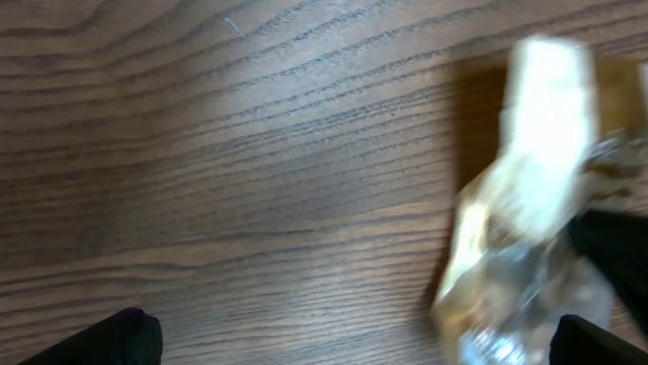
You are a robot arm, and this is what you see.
[INFO] the packet @ (x=585, y=100) forward distance from tips along the gripper's pointing direction (cm): 13
[INFO] the packet @ (x=585, y=100) left-right relation to gripper: right
[INFO] Up/down (gripper camera) from the gripper axis to the packet @ (x=585, y=100): up
